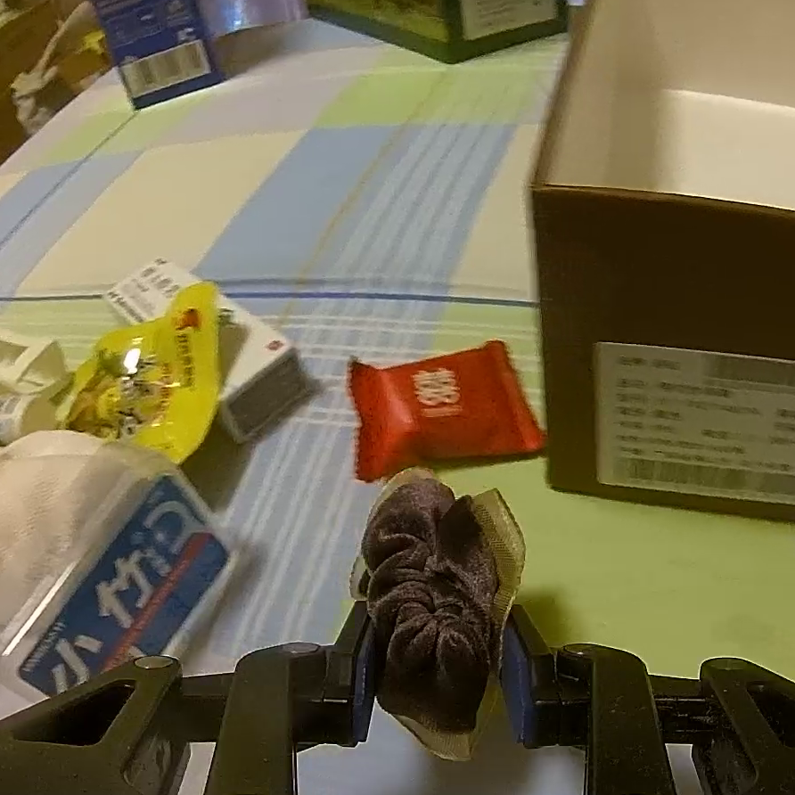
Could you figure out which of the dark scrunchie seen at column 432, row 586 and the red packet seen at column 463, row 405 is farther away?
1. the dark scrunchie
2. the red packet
2

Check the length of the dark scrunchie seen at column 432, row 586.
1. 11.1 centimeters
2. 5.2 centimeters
2

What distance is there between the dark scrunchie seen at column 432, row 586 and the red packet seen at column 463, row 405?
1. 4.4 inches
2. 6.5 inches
1

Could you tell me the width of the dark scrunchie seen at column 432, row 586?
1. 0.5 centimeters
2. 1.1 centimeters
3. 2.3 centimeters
3

